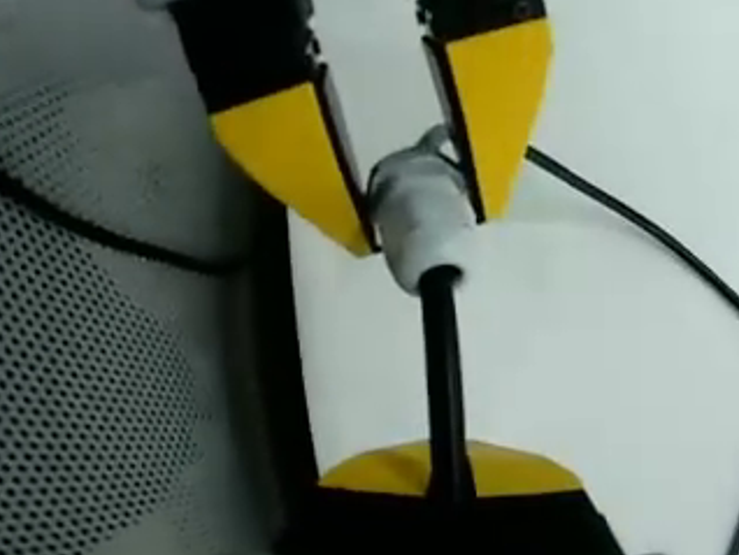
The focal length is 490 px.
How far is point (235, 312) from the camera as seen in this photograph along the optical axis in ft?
0.664

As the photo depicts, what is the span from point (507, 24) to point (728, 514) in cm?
25.7

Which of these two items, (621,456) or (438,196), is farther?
(621,456)

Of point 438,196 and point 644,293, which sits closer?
point 438,196

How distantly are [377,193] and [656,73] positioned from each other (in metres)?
0.279

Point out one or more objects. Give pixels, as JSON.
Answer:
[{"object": "black cable", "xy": [440, 361]}]

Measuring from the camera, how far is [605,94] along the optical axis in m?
0.259

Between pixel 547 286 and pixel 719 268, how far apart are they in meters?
0.119

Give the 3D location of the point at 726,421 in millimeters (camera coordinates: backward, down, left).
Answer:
(-200, 82, -181)

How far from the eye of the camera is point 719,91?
0.281 m

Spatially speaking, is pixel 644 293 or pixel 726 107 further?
pixel 726 107

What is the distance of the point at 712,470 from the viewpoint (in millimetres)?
191

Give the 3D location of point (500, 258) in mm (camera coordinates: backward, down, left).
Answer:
(-215, -8, -59)

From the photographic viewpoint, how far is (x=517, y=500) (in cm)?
8.2

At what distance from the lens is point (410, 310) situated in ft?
0.665

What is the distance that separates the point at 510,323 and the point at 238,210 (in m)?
0.130

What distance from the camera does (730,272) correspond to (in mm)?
229

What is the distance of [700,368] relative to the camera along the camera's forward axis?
0.209 m
